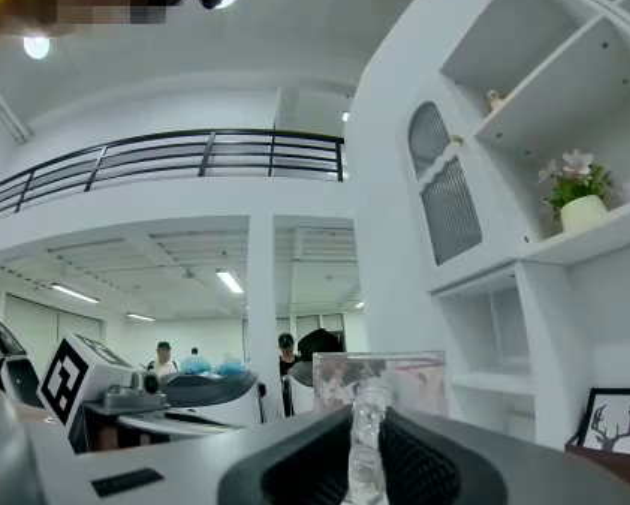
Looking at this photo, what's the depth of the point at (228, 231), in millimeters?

2819mm

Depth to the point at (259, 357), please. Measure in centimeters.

169.1cm

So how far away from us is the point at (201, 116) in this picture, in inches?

119.7in

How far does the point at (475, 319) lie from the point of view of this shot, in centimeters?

54.2cm

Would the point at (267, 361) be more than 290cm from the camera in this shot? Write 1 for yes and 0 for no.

0

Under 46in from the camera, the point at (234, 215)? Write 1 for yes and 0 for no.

0

